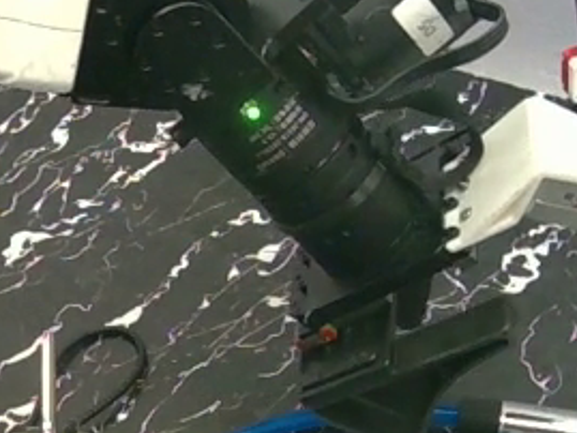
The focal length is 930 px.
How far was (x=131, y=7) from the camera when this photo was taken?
334mm

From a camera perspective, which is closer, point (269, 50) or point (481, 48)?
point (269, 50)

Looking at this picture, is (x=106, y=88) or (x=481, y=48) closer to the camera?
(x=106, y=88)

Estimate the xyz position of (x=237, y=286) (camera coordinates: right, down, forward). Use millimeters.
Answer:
(-36, 47, 643)

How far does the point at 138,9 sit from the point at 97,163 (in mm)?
442

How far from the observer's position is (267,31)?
0.36 meters

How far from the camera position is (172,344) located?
60.4cm

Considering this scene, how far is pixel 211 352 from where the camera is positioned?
1.963ft

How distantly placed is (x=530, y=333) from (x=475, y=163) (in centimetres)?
19.2

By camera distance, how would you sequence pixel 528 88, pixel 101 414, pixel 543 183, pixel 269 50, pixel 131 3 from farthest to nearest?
pixel 528 88
pixel 101 414
pixel 543 183
pixel 269 50
pixel 131 3

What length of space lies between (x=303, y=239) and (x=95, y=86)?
12.2 cm

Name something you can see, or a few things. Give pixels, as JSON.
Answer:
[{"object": "key", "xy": [46, 393]}]

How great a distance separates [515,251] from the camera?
64.9 centimetres

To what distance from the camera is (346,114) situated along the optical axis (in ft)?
1.29

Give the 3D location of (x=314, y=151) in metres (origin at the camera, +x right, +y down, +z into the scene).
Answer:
(0.008, -0.025, 0.387)

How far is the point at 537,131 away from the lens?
40.7 centimetres

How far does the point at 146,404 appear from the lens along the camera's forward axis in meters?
0.57

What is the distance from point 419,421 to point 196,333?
0.641ft
